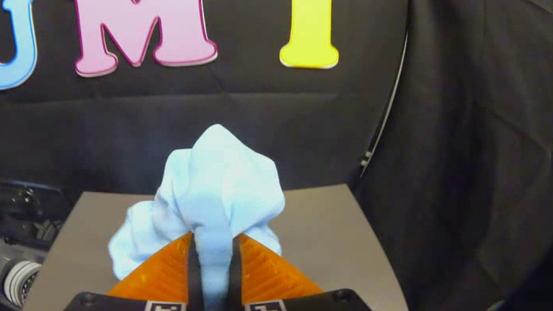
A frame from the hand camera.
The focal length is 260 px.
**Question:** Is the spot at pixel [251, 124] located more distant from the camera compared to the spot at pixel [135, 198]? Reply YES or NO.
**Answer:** YES.

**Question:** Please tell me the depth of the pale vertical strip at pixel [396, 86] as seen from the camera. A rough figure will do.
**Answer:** Relative to the camera, the pale vertical strip at pixel [396, 86] sits at a depth of 736mm.

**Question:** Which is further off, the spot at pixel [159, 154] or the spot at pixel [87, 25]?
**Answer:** Between the spot at pixel [159, 154] and the spot at pixel [87, 25], the object deeper in the scene is the spot at pixel [159, 154].

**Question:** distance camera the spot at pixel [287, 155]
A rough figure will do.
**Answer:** The z-distance from the camera to the spot at pixel [287, 155] is 789mm.

